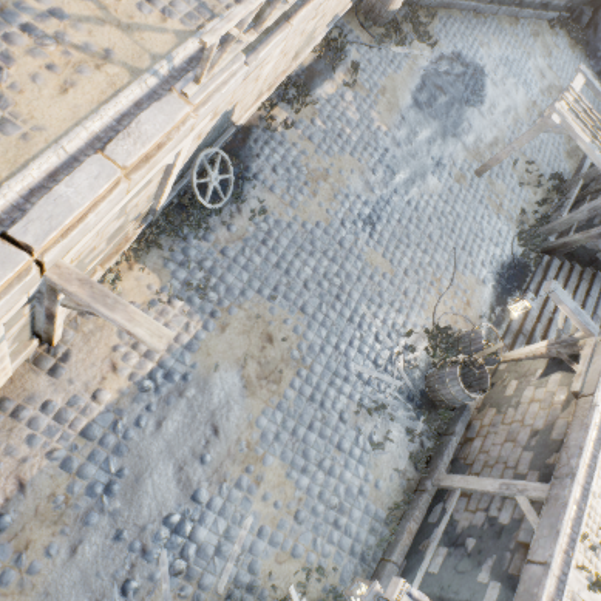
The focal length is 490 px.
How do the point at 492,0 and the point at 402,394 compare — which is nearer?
the point at 402,394

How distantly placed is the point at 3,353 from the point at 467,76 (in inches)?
616

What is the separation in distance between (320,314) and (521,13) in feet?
56.2

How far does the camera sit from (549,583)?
675 cm

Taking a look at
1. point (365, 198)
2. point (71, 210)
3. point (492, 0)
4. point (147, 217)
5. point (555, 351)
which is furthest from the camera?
point (492, 0)

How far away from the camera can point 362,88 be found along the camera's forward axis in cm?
1347

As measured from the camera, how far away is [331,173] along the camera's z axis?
1196 cm

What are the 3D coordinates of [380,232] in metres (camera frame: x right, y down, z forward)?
(2.04, -1.70, 12.04)

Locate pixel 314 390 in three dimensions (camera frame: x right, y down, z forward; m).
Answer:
(0.33, 1.76, 9.96)

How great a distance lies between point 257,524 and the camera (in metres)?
8.73

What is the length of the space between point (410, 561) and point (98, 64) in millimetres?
9359

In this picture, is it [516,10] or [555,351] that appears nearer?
[555,351]

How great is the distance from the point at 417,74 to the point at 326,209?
662cm

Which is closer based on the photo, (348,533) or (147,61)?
(147,61)

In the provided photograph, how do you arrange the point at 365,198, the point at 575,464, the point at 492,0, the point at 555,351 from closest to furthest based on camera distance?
the point at 575,464 < the point at 555,351 < the point at 365,198 < the point at 492,0

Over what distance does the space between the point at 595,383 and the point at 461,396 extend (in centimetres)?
261

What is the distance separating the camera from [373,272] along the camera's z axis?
11530 millimetres

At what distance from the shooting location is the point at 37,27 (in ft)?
20.7

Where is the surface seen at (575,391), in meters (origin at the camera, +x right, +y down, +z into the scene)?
(5.22, 1.71, 8.94)

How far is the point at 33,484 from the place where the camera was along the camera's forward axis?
768 centimetres

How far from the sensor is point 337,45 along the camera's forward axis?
44.1 feet

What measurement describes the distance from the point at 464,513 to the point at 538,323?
5.97 meters

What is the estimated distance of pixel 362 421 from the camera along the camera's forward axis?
10180 millimetres
